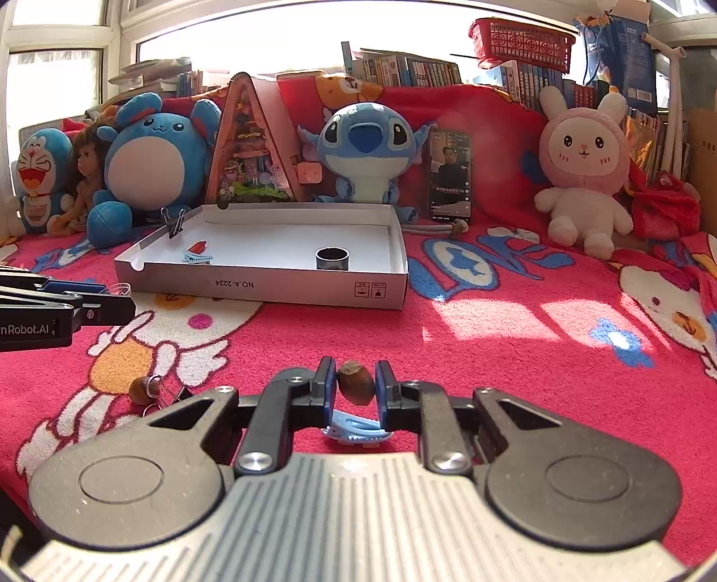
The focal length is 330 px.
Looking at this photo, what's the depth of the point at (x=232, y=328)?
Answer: It's about 26 cm away.
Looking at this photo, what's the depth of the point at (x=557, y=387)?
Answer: It's about 20 cm away.
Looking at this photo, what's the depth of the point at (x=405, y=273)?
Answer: It's about 28 cm away.
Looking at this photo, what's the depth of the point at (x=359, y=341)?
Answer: It's about 25 cm away.
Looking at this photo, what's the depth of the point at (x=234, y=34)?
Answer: It's about 67 cm away.
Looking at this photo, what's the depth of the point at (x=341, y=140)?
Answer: It's about 44 cm away.
